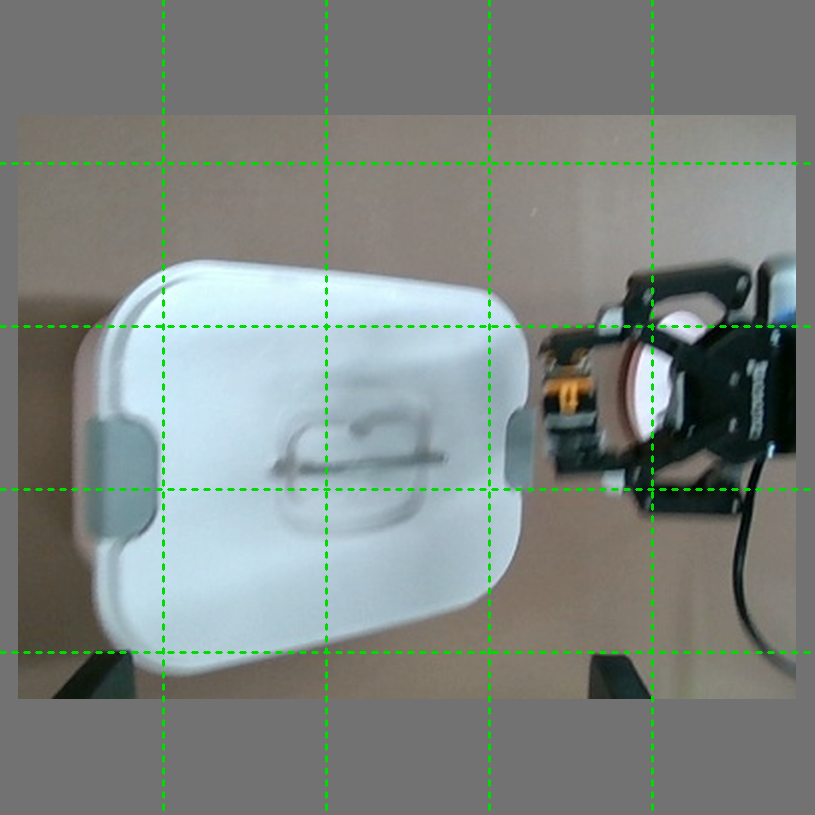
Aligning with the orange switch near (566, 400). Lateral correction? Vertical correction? 10 cm to the right, 4 cm up
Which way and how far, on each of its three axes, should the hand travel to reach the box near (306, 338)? 5 cm to the left, 8 cm up, 32 cm forward
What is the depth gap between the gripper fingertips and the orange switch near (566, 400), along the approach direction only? ~29 cm
